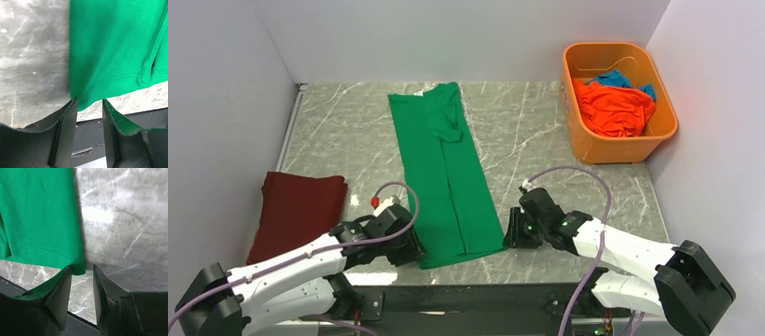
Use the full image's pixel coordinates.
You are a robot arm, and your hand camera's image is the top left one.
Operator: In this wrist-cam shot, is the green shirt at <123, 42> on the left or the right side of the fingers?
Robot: right
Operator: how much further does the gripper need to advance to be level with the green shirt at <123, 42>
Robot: ~6.3 cm
